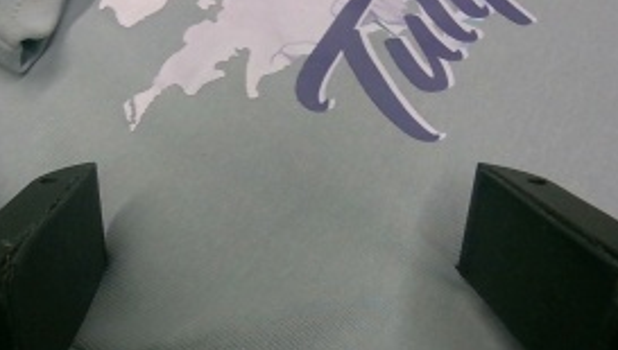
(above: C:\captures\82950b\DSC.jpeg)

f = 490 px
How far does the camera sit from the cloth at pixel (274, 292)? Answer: 4.3 in
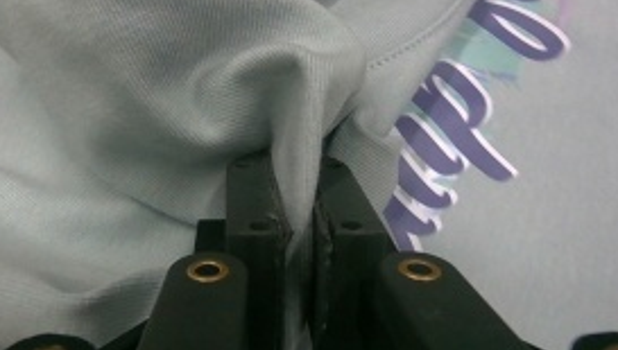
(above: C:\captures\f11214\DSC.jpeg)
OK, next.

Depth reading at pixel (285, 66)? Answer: 3.8 in
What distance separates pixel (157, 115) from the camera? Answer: 3.8 in
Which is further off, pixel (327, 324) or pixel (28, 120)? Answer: pixel (28, 120)
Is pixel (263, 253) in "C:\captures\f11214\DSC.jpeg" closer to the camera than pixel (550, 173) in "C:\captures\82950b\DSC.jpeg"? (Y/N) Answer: Y
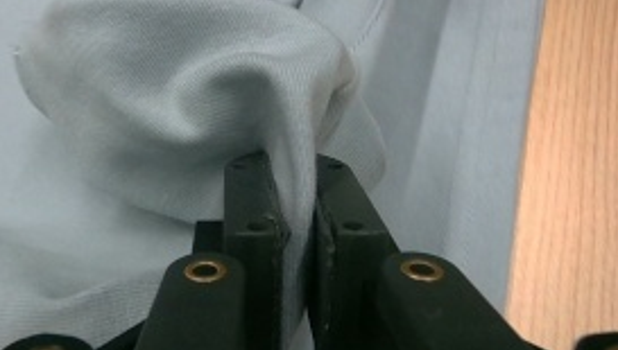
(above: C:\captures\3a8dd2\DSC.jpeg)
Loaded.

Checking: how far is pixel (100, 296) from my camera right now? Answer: 4.1 in
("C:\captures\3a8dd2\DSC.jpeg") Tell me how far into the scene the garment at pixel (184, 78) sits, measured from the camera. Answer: 3.8 in
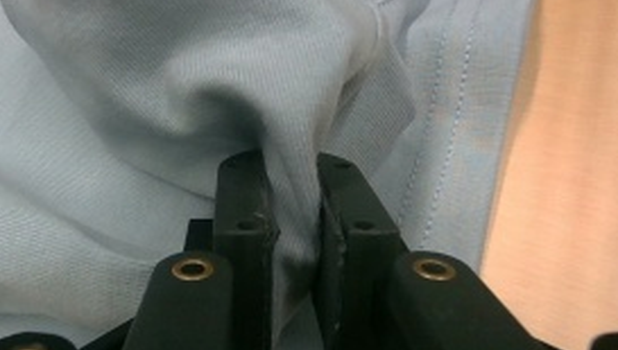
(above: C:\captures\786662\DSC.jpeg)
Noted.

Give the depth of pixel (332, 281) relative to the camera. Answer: 3.3 in
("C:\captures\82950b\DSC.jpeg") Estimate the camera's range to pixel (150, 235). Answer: 4.5 in
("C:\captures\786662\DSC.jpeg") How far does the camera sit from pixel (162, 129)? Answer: 4.4 in
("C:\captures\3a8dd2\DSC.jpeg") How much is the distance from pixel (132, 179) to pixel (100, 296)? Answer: 1.1 in
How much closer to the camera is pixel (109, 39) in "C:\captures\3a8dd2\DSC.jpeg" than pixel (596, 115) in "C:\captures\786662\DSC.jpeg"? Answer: 2.2 in
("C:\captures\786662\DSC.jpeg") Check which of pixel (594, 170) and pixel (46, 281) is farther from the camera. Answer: pixel (594, 170)
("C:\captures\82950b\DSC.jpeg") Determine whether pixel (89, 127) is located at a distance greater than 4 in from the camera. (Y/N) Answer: Y
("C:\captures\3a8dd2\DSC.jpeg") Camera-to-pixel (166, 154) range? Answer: 4.2 in
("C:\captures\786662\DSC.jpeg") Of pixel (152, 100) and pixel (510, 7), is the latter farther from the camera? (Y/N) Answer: Y
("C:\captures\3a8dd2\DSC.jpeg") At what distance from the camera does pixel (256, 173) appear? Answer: 3.8 in
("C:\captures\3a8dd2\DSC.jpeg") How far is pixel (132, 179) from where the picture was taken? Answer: 4.5 in
